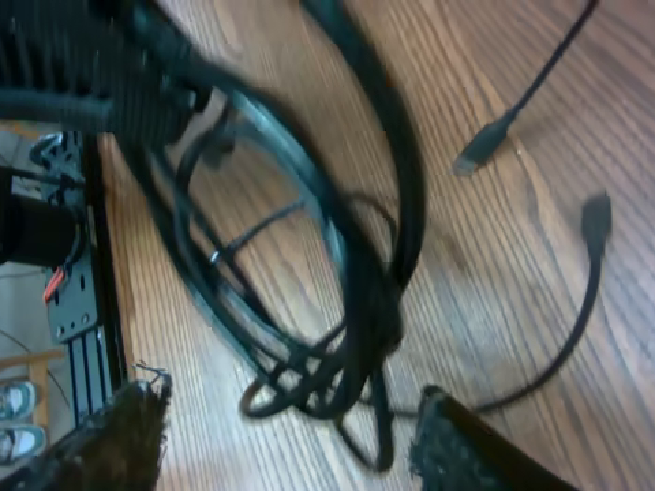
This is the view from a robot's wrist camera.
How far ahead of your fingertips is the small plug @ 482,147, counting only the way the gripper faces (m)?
0.212
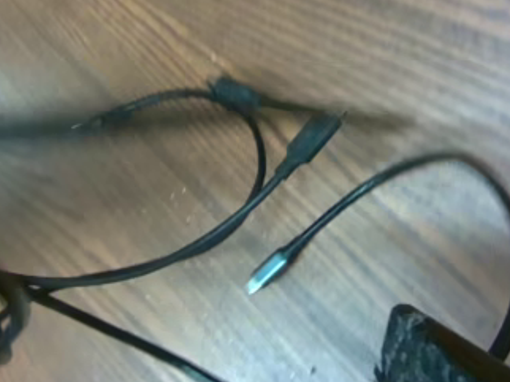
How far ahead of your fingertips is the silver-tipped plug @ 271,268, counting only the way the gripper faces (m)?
0.172
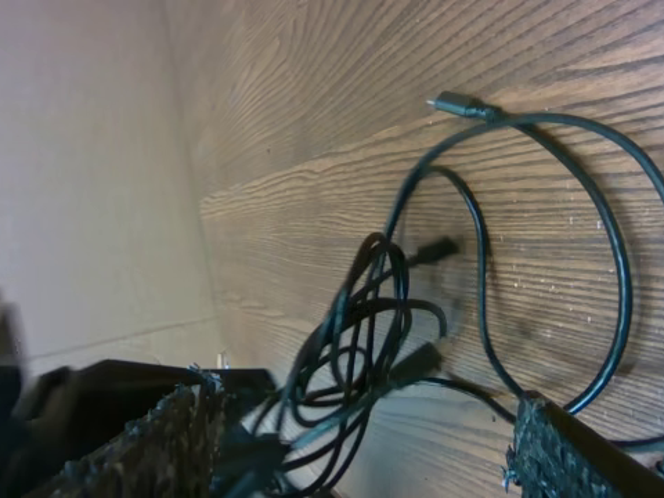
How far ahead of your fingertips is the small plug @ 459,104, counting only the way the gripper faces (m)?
0.178
